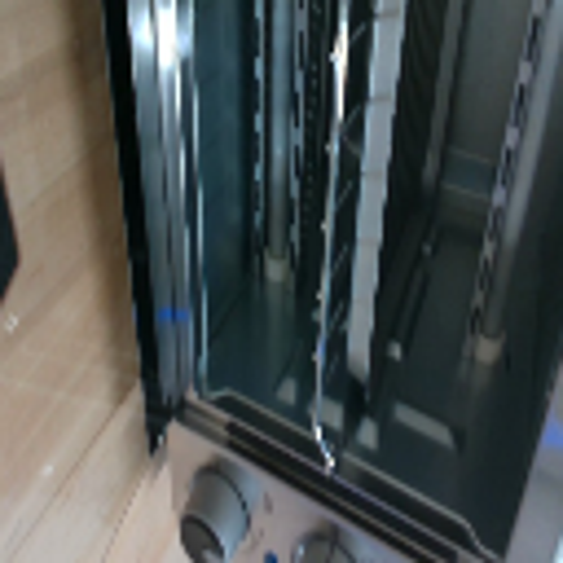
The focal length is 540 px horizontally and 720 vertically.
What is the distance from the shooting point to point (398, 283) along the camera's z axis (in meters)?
0.345

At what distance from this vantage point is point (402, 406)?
291mm

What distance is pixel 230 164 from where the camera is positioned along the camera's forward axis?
12.22 inches

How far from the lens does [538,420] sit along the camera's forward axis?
22.1 cm

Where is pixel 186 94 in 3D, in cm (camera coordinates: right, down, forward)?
(-4.1, -6.0, 23.7)

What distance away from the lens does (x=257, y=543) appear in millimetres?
300

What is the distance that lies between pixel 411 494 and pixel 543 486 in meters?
0.061

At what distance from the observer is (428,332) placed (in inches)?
12.94

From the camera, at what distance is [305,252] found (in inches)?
13.36

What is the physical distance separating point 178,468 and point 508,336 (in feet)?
0.642

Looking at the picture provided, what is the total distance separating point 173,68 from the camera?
8.94 inches

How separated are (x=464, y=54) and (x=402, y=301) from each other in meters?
0.151

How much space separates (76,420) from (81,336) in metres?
0.031

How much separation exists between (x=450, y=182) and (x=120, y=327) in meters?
0.266

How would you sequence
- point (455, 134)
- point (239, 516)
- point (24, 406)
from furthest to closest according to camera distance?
point (455, 134)
point (239, 516)
point (24, 406)

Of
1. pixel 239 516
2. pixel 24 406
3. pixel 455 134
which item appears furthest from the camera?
pixel 455 134

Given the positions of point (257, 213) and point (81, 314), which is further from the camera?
point (257, 213)

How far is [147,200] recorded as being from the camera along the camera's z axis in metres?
0.239

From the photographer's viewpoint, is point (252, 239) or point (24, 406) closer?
point (24, 406)

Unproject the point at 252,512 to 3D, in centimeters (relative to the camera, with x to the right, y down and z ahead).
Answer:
(-1.6, 9.4, 29.3)

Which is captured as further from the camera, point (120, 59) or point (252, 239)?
point (252, 239)

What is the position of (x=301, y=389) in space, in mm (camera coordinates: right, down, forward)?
(10, 44, 295)

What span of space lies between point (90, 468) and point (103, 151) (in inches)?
4.56
